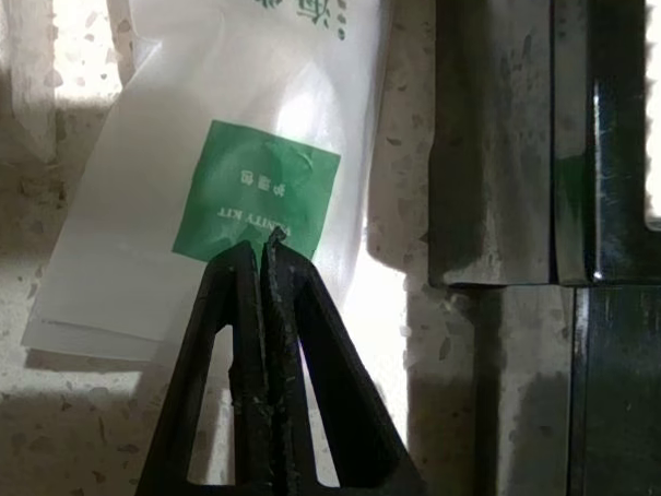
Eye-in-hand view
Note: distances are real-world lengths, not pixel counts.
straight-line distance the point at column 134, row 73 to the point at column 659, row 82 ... 94 mm.
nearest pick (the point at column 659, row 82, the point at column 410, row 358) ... The point at column 659, row 82.
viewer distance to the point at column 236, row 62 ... 150 mm.
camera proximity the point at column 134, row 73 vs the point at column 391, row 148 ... The point at column 134, row 73.
